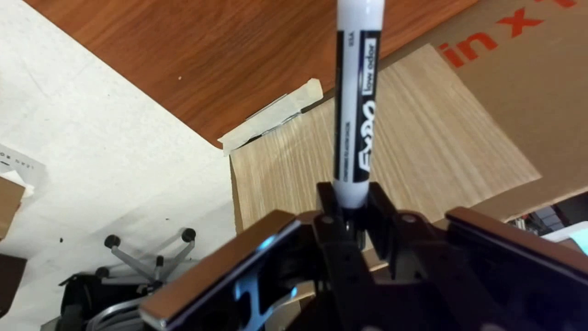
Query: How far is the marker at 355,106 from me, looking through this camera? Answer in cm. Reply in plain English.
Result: 13.3cm or so.
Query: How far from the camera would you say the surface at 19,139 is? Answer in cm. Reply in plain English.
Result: Depth: 120.6cm.
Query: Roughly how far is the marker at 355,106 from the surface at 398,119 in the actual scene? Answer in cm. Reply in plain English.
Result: Close to 14.6cm.
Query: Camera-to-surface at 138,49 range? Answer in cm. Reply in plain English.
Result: Depth: 25.9cm.
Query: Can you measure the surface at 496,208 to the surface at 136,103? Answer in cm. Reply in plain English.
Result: Roughly 122.2cm.
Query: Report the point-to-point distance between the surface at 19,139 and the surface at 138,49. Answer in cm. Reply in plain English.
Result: ~128.1cm
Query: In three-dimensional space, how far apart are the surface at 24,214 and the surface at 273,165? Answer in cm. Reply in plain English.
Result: Close to 166.5cm.
